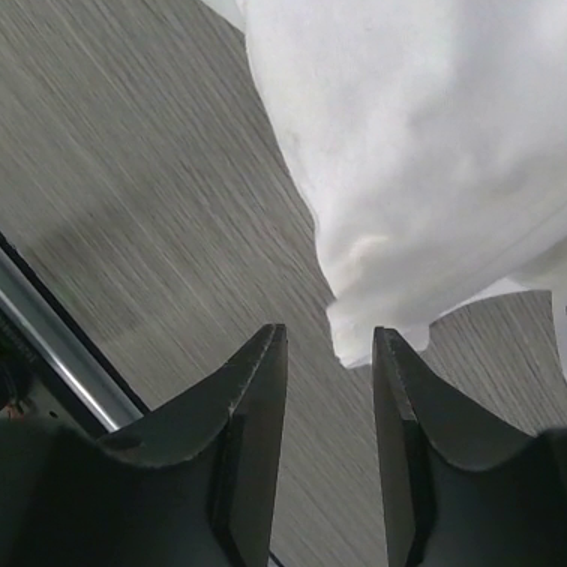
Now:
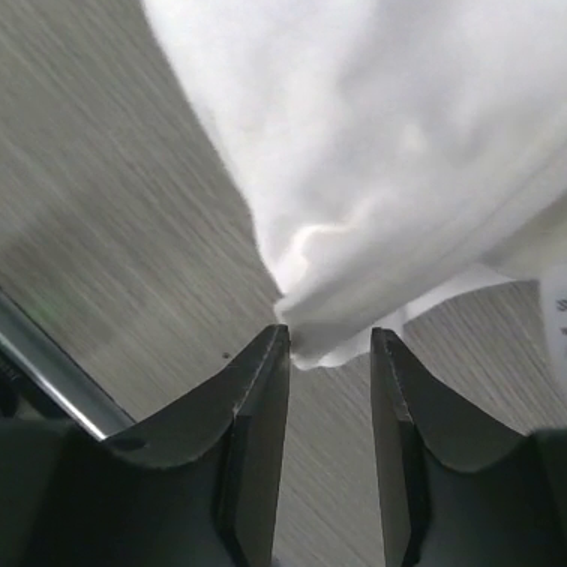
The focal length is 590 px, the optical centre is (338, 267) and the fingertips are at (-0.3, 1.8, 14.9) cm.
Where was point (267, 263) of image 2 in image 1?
[322, 265]
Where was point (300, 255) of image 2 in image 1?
[357, 260]
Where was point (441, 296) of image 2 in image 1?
[472, 299]
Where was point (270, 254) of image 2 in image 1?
[329, 257]
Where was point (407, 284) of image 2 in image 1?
[450, 289]
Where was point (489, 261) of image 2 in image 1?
[516, 274]
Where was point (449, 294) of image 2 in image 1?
[477, 298]
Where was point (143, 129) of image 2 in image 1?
[206, 140]
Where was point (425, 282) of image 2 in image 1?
[465, 289]
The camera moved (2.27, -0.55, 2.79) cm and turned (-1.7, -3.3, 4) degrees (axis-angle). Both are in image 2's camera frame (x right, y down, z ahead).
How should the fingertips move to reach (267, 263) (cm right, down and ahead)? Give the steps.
In image 1: (322, 265)
Lens distortion: small
Without the rotation = (322, 265) rotated by (1.7, 3.3, -4) degrees = (355, 247)
Parallax in x = 355 - 267 = 88 px
Pixels from centre = 355 - 338 = 17 px
Depth = (focal length * move right - pixels from centre * move ahead) / parallax = (590 * 2.27 - 17 * 2.79) / 88 = (1339.3 - 47.43) / 88 = 1291.87 / 88 = 14.7 cm
Right of the camera = (x - centre x) * depth / focal length = (267 - 338) * 14.7 / 590 = -1.8 cm
Down from the camera = (y - centre y) * depth / focal length = (263 - 267) * 14.7 / 590 = -0.1 cm
Offset = (right, down, depth) - fingertips = (-1.8, -0.1, 14.7) - (-0.3, 1.8, 14.9) = (-1.5, -1.9, -0.2) cm
Between the fingers? maybe
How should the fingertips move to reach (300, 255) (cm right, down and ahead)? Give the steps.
In image 1: (357, 260)
Lens distortion: small
Without the rotation = (357, 260) rotated by (1.7, 3.3, -4) degrees = (390, 240)
Parallax in x = 390 - 300 = 90 px
Pixels from centre = 390 - 338 = 52 px
Depth = (focal length * move right - pixels from centre * move ahead) / parallax = (590 * 2.27 - 52 * 2.79) / 90 = (1339.3 - 145.08) / 90 = 1194.22 / 90 = 13.3 cm
Right of the camera = (x - centre x) * depth / focal length = (300 - 338) * 13.3 / 590 = -0.9 cm
Down from the camera = (y - centre y) * depth / focal length = (255 - 267) * 13.3 / 590 = -0.3 cm
Offset = (right, down, depth) - fingertips = (-0.9, -0.3, 13.3) - (-0.3, 1.8, 14.9) = (-0.6, -2.1, -1.6) cm
Between the fingers? no
